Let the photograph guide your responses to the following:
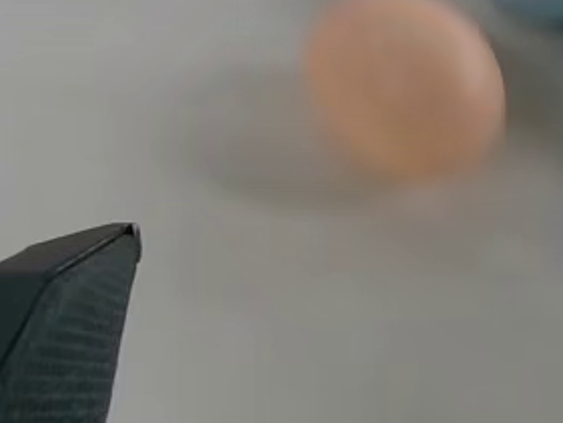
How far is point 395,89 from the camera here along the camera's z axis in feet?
0.534

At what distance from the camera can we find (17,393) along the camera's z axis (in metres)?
0.068

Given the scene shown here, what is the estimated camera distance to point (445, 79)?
6.35 inches

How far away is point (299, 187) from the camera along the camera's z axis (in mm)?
172

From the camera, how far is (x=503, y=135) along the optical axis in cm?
18.9

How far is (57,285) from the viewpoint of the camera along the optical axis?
0.254ft

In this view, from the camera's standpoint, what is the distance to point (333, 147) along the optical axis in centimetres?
18.1

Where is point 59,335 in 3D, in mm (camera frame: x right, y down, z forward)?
(-21, 12, 76)

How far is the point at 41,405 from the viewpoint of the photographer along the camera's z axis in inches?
2.85

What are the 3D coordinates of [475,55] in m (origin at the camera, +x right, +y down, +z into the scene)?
(0.041, -0.033, 0.164)

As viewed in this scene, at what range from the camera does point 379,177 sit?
177mm
